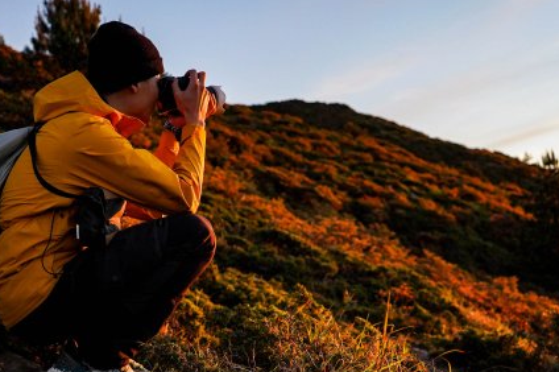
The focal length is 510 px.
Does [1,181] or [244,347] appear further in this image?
[244,347]

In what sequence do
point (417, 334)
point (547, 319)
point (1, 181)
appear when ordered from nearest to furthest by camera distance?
point (1, 181)
point (417, 334)
point (547, 319)

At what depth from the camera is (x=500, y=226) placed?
17.1 metres

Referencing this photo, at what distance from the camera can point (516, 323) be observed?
8738 millimetres

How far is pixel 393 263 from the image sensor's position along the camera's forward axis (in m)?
10.4

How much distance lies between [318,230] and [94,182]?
938 centimetres

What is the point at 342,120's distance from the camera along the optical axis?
3455cm

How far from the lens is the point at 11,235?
2324 millimetres

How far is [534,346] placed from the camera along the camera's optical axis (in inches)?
242

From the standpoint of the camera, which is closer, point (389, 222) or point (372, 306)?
point (372, 306)

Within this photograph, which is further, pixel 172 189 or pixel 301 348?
pixel 301 348

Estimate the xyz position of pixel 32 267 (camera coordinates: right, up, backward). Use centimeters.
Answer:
(-117, -38, -234)

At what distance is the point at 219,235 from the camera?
27.6ft

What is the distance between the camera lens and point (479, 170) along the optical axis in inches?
1082

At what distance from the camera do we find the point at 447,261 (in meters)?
13.2

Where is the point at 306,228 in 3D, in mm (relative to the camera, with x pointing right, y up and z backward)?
(590, -947, -11188)

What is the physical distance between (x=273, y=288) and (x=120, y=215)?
4107 mm

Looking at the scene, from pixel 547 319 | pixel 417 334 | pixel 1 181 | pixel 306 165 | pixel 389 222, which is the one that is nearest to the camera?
pixel 1 181

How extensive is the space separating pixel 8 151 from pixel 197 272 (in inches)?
43.0

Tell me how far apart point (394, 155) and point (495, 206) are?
22.5 feet

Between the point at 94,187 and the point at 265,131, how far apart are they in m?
22.5

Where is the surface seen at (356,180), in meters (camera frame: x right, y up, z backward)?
(2.81, 0.21, -18.75)

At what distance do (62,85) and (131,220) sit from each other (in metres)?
3.23
